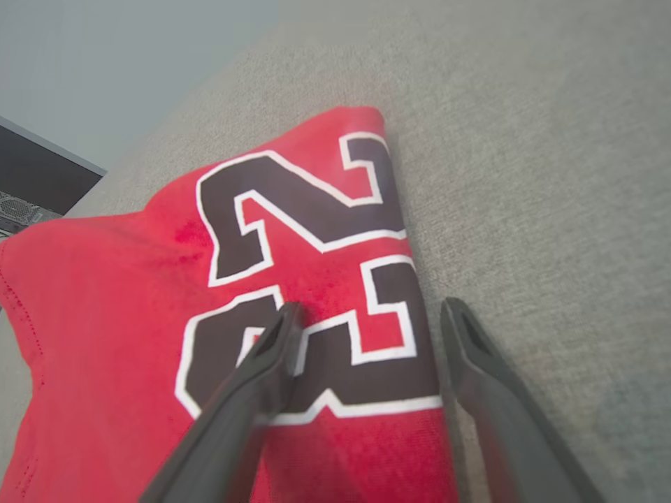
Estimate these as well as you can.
### Checking: how far is the spot at (124,227) from my camera right now? Report lengths in millimetres. Roughly is fine. Number only.
161

### Which one is less deep in the scene, the spot at (179,73) or the spot at (185,276)?
spot at (185,276)

### Is the spot at (655,251) further back in the scene than the spot at (516,124)?
No

### distance camera the spot at (320,399)
Report lengths in millimetres. Roughly is fine. Number only.
86

### please estimate depth for the spot at (106,111)
Report lengths in millimetres. Roughly is fine. Number only.
679

### Compute the norm of the vector from the spot at (655,251) to the spot at (179,73). Report lengths in millimetres. Roughly is fine. Number only.
712

### What's the straight distance from the spot at (516,124) over to the spot at (185,276)? Report lengths in millimetres. Roughly is fine. Number only.
123

